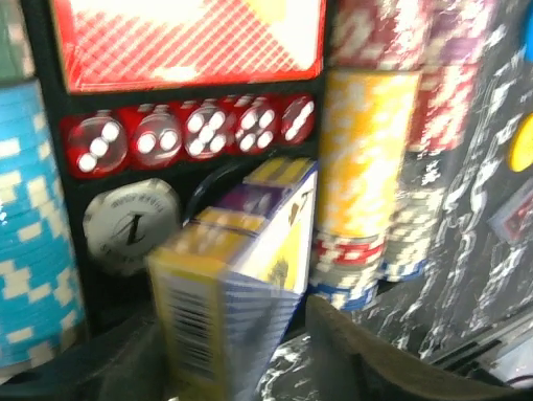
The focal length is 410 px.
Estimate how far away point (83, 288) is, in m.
0.131
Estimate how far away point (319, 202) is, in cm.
18.1
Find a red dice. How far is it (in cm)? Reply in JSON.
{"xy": [95, 138], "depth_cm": 11.7}
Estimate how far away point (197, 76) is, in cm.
12.6
